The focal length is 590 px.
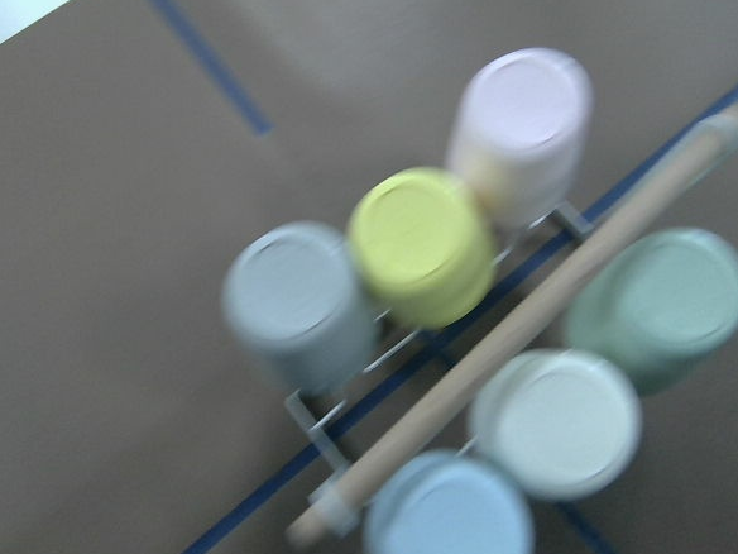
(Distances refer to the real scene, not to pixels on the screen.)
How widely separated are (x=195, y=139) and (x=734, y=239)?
0.407 m

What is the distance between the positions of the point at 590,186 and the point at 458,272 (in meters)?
0.220

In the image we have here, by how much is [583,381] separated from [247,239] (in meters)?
0.261

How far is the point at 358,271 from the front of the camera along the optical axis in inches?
10.66

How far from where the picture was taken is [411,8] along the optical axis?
0.471 metres

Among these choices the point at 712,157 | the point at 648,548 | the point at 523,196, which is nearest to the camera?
the point at 712,157

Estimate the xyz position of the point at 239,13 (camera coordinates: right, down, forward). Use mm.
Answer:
(-103, -211, 471)

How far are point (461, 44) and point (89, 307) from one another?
0.342m

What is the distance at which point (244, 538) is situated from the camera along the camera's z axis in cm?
38.2

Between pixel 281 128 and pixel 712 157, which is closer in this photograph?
pixel 712 157

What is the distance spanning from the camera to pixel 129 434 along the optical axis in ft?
1.303

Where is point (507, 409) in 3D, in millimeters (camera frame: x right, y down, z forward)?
(60, 58, 256)

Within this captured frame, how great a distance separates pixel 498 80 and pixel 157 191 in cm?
27.0

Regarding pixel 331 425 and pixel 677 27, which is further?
pixel 677 27

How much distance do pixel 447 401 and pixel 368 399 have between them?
6.39 inches

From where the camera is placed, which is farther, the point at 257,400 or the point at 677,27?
the point at 677,27

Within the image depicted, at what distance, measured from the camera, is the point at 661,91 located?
45.2 centimetres

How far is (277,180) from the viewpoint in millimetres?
438

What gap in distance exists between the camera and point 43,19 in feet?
1.544

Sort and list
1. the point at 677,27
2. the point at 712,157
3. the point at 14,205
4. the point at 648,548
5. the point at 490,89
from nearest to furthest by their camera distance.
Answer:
the point at 712,157 < the point at 490,89 < the point at 648,548 < the point at 14,205 < the point at 677,27

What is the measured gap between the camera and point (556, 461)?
0.815 feet

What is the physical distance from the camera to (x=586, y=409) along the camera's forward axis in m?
0.252

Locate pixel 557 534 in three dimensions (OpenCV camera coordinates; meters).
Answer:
(0.123, 0.167, 0.380)
